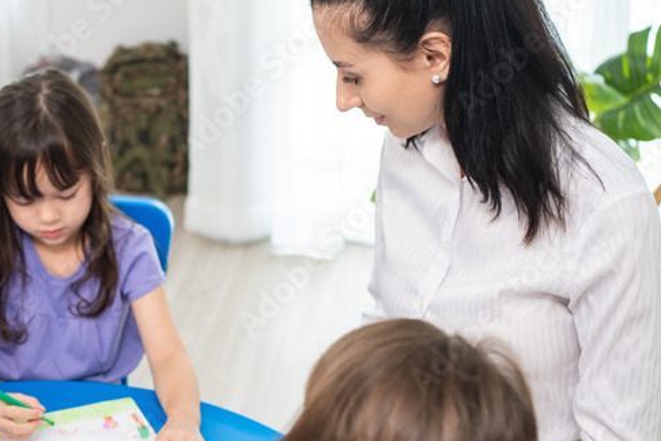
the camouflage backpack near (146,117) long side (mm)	383
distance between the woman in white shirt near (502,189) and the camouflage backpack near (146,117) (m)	2.01
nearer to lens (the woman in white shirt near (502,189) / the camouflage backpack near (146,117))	woman in white shirt
